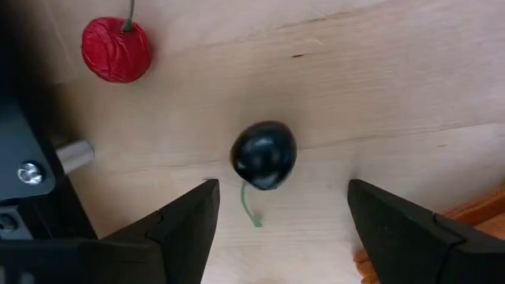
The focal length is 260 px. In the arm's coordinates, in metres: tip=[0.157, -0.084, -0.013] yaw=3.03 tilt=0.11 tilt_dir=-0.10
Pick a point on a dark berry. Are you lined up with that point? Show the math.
Dark berry: pixel (264, 155)
Where the gripper would land: (278, 182)
Offset right in the image: about -0.004 m
Offset up in the image: about 0.021 m
Image right, in the arm's axes = (cos(yaw), sin(yaw)) = (cos(3.03), sin(3.03)) = (-0.994, 0.111)
Image up, in the arm's axes = (-sin(yaw), cos(yaw)) = (-0.111, -0.994)
Move = offset right * image right + offset up * image up = -0.004 * (-0.994, 0.111) + 0.021 * (-0.111, -0.994) = (0.002, -0.021) m
Goal = tip + move = (0.157, -0.084) + (0.002, -0.021) = (0.159, -0.105) m
Length of the move = sqrt(0.002^2 + (-0.021)^2) = 0.021 m
Lined up (within 0.02 m)? 0.021 >= 0.02, so no
